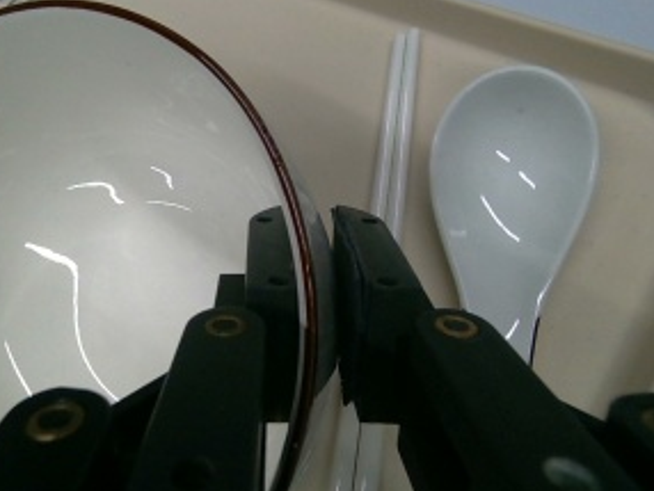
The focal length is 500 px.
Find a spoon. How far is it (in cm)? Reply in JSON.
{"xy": [517, 140], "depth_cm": 13.5}
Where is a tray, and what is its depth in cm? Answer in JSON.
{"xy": [296, 19], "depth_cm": 18.1}
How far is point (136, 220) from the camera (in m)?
0.17
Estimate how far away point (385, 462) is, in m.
0.14
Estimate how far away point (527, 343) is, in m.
0.14
